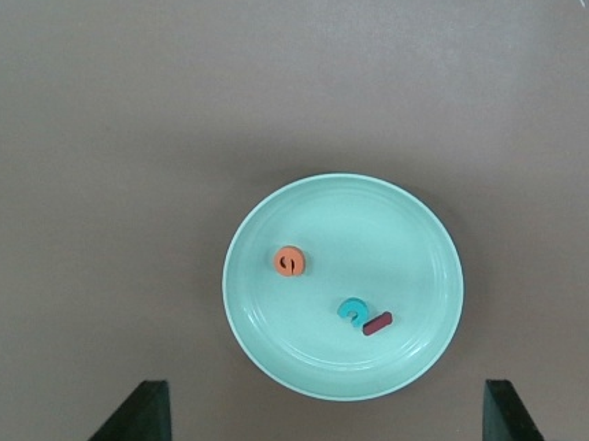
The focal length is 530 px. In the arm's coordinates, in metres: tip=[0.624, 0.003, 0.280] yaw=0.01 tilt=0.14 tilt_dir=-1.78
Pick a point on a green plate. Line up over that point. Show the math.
Green plate: at (374, 245)
Going straight down, the gripper lands at: (358, 192)
Gap right in the image ~ 0.012 m
Gap up in the image ~ -0.046 m
Image right, in the arm's axes = (cos(yaw), sin(yaw)) = (cos(0.01), sin(0.01)) = (1.000, 0.010)
Image up, in the arm's axes = (-sin(yaw), cos(yaw)) = (-0.010, 1.000)
Move = gap right * image right + gap up * image up = 0.012 * (1.000, 0.010) + (-0.046) * (-0.010, 1.000) = (0.012, -0.046) m
New position = tip + move = (0.624, 0.003) + (0.012, -0.046) = (0.636, -0.043) m
Distance to move = sqrt(0.012**2 + (-0.046)**2) = 0.048 m
Lined up already (within 0.02 m)? 0.048 >= 0.02, so no
